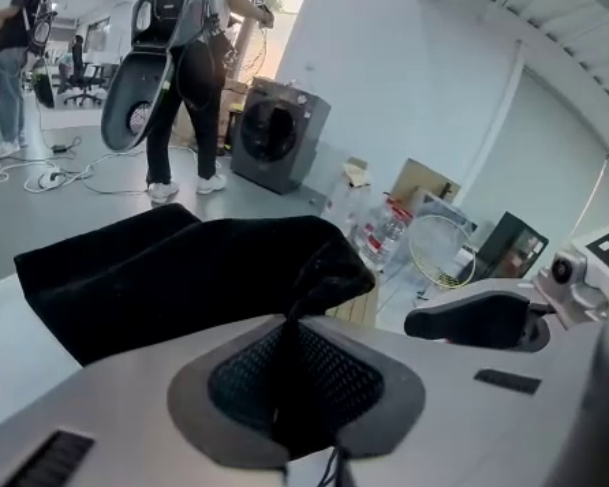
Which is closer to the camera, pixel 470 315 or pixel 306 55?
pixel 470 315

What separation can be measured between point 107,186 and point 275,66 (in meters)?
2.383

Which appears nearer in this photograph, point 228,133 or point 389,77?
point 389,77

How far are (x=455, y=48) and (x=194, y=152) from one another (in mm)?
2848

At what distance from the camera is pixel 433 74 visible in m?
1.405

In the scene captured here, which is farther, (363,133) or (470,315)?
(363,133)

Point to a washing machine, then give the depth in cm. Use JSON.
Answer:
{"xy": [271, 138], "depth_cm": 148.6}

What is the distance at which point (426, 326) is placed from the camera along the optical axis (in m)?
0.145

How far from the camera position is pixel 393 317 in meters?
1.501

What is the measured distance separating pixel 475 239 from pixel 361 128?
1756mm

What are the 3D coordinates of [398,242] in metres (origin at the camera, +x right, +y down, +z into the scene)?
(0.749, 0.002, 1.587)

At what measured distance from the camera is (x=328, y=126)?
6.464 ft

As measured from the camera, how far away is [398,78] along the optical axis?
1539 millimetres

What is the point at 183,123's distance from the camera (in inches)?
77.14

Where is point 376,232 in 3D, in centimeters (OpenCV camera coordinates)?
(58.3, -8.0, 163.4)

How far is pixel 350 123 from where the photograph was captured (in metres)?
1.889

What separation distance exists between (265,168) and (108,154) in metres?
1.335

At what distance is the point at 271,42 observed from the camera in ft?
6.272
